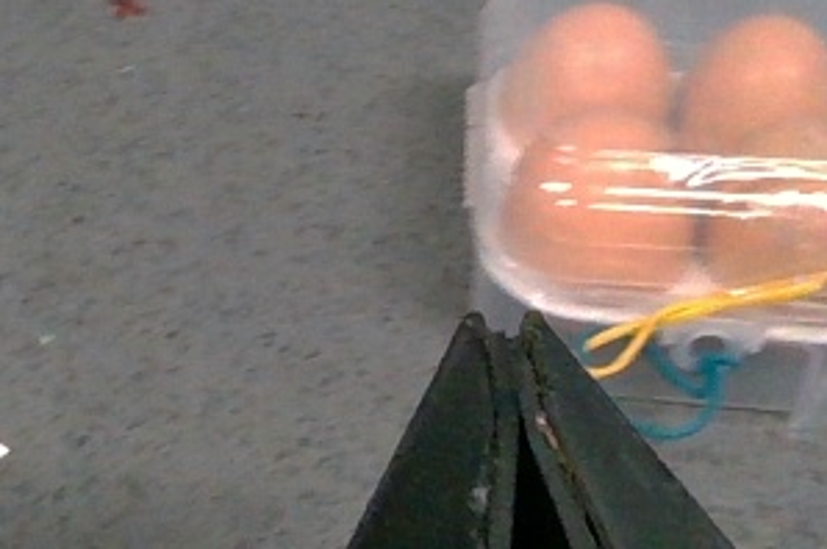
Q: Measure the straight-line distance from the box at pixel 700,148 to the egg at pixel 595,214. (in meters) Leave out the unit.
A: 0.029
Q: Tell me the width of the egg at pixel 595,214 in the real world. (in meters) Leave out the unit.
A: 0.037
